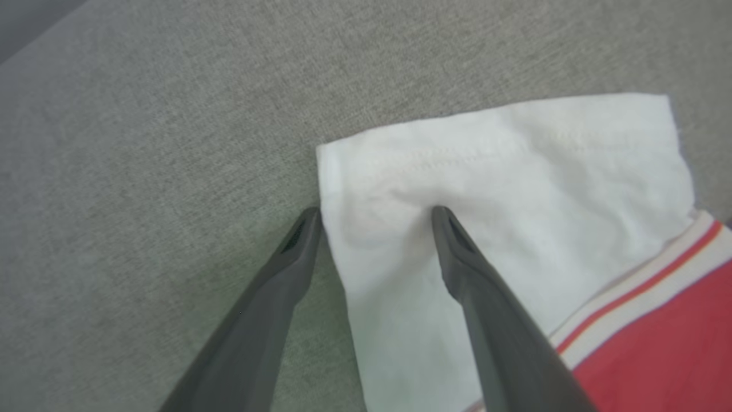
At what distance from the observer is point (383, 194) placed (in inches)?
3.78

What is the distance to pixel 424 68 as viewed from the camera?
0.100 meters

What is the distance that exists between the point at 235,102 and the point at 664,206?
158mm

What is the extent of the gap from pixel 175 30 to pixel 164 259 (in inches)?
3.33

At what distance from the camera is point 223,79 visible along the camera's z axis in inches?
3.91

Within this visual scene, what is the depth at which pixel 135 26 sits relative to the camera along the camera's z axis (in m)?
0.101

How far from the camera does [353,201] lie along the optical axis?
9.6cm

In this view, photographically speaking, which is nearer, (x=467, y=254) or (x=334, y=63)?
(x=467, y=254)

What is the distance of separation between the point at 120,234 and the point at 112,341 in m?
0.043

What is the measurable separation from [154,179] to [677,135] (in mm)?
195

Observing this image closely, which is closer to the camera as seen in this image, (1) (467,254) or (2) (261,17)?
(1) (467,254)

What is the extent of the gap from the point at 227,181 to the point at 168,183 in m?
0.022

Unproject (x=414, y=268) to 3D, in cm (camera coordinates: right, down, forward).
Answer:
(1.7, 2.6, 9.9)

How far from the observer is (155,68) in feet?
0.326

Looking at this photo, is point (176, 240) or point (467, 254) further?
point (176, 240)

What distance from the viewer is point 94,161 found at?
0.099 metres

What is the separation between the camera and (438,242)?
9.0cm

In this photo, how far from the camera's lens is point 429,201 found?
0.320 feet

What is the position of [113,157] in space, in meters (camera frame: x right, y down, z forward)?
(-0.094, -0.014, 0.099)

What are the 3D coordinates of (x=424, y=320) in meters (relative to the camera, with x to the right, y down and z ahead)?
(0.021, 0.045, 0.099)

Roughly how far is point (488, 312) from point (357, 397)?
2.92 inches
